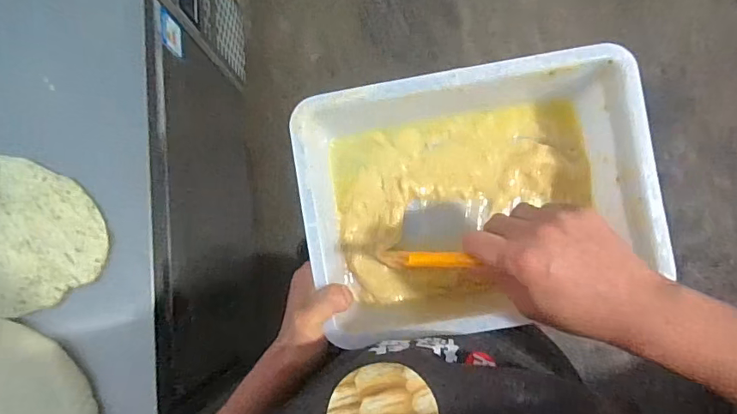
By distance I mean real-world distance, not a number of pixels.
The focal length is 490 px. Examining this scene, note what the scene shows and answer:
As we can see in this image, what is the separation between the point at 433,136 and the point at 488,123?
61 mm

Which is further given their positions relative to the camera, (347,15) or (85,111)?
(347,15)

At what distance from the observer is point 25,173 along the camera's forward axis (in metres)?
0.75

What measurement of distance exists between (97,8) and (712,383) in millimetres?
932

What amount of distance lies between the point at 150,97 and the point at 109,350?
41.2cm

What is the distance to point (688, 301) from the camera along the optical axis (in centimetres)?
34.3

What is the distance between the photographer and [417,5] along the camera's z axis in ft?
5.29

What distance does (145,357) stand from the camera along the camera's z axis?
0.73 m

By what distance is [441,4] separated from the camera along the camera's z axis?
160.8 centimetres

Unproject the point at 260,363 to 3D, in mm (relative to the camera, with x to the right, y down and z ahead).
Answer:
(-102, 148, 457)

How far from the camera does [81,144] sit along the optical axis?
78.9cm

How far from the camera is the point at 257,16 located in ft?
5.26

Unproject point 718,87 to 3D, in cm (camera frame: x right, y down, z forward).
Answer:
(104.0, -35.7, 147.5)

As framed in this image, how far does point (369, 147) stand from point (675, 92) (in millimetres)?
1414

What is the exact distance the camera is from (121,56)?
781mm

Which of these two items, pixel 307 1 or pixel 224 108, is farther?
pixel 307 1

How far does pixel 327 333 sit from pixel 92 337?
1.649 ft

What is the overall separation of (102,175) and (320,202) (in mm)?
491

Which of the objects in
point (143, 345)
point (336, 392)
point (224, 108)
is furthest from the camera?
point (224, 108)

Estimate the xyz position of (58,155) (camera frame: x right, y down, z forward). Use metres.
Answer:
(-0.516, -0.086, 0.793)

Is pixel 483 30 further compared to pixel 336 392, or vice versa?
pixel 483 30

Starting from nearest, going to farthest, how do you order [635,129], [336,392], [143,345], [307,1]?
[336,392] < [635,129] < [143,345] < [307,1]

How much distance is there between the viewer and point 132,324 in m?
0.74
